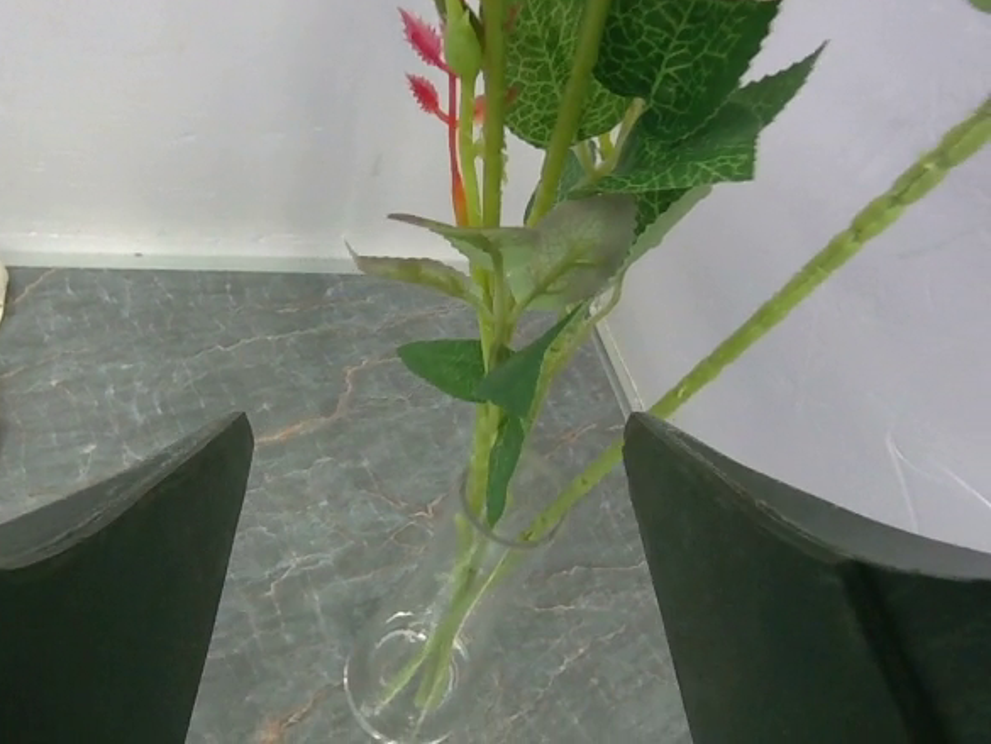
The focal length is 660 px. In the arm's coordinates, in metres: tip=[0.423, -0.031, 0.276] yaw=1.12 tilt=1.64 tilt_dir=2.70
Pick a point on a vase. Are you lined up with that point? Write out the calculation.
Vase: pixel (442, 629)
Spot straight below the gripper: (341, 734)
Error right in the image ≈ 0.030 m
Error up in the image ≈ 0.012 m
Image right, in the arm's axes = (cos(yaw), sin(yaw)) = (cos(1.12), sin(1.12)) = (0.436, 0.900)
Image up, in the arm's axes = (-sin(yaw), cos(yaw)) = (-0.900, 0.436)
Move = error right * image right + error up * image up = 0.030 * (0.436, 0.900) + 0.012 * (-0.900, 0.436) = (0.002, 0.032) m
Goal = tip + move = (0.423, -0.031) + (0.002, 0.032) = (0.425, 0.001) m
Distance to move = sqrt(0.002^2 + 0.032^2) = 0.032 m
Lined up (within 0.02 m)? 0.032 >= 0.02, so no
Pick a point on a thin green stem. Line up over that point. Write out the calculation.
Thin green stem: pixel (568, 129)
Spot straight below the gripper: (341, 734)
Error right in the image ≈ 0.011 m
Error up in the image ≈ 0.021 m
Image right, in the arm's axes = (cos(yaw), sin(yaw)) = (cos(1.12), sin(1.12)) = (0.436, 0.900)
Image up, in the arm's axes = (-sin(yaw), cos(yaw)) = (-0.900, 0.436)
Move = error right * image right + error up * image up = 0.011 * (0.436, 0.900) + 0.021 * (-0.900, 0.436) = (-0.014, 0.019) m
Goal = tip + move = (0.423, -0.031) + (-0.014, 0.019) = (0.409, -0.012) m
Distance to move = sqrt((-0.014)^2 + 0.019^2) = 0.024 m
Lined up to begin with (within 0.02 m)? 0.024 >= 0.02, so no
